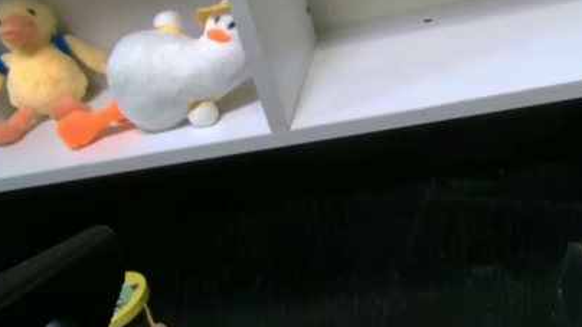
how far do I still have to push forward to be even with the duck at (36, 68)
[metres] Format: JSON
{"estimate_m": 0.302}
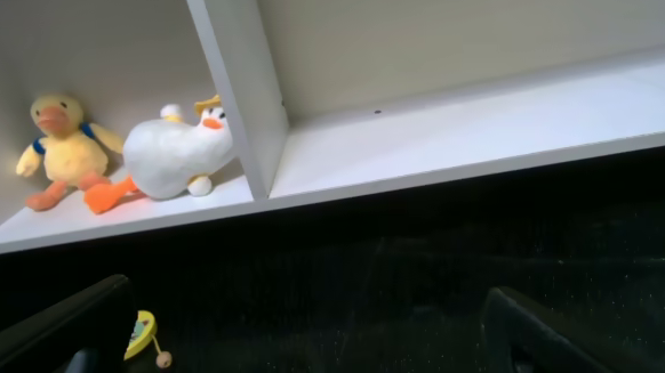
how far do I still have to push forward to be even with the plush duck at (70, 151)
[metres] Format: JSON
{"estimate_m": 0.302}
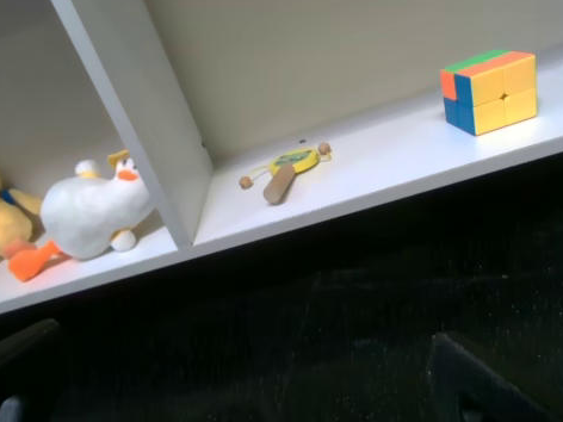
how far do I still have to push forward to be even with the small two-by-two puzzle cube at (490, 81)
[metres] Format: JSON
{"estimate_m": 0.243}
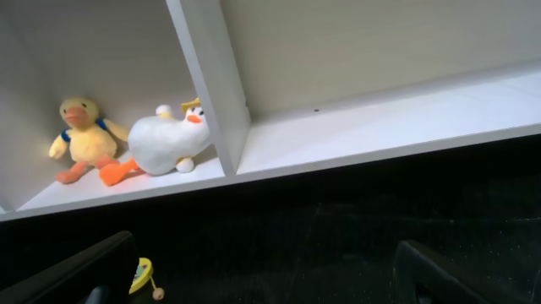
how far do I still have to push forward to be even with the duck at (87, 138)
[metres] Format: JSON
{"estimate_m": 0.302}
